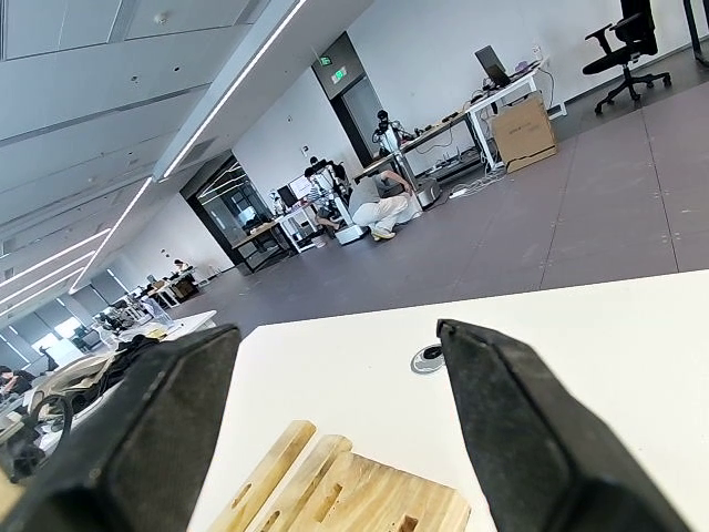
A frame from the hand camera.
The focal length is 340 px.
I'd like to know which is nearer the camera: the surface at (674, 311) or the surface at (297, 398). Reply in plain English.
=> The surface at (674, 311), I think.
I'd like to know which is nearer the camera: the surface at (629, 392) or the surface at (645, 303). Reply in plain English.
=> The surface at (629, 392), I think.
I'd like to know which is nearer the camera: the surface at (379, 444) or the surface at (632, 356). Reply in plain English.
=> The surface at (632, 356), I think.
